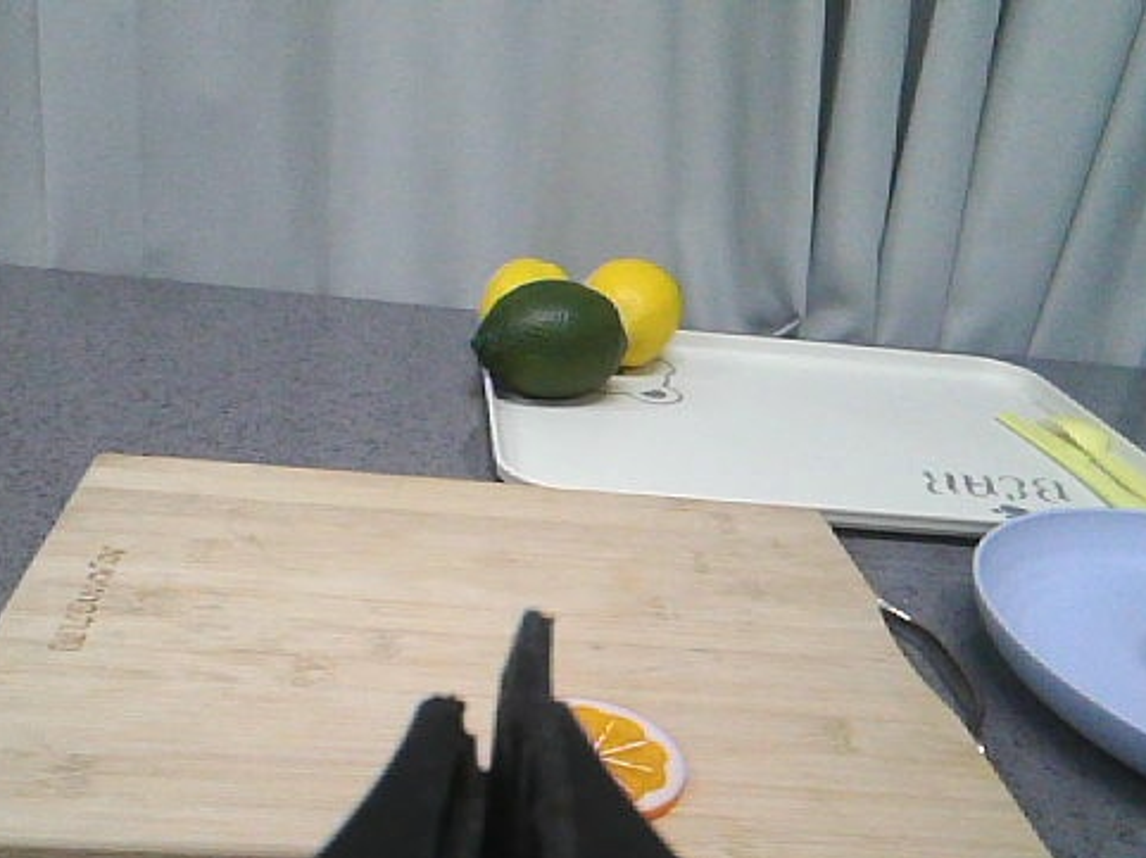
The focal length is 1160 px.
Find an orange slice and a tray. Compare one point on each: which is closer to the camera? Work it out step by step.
Orange slice: at (638, 754), depth ≈ 36.1 cm
Tray: at (871, 438), depth ≈ 68.4 cm
Comparison: 36.1 < 68.4
Answer: orange slice
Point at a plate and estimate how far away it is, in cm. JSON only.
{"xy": [1078, 588], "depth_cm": 52.4}
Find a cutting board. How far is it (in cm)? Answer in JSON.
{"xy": [205, 666], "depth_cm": 38.3}
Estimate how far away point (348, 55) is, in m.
0.756
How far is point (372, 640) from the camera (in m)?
0.408
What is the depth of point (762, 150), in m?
0.791
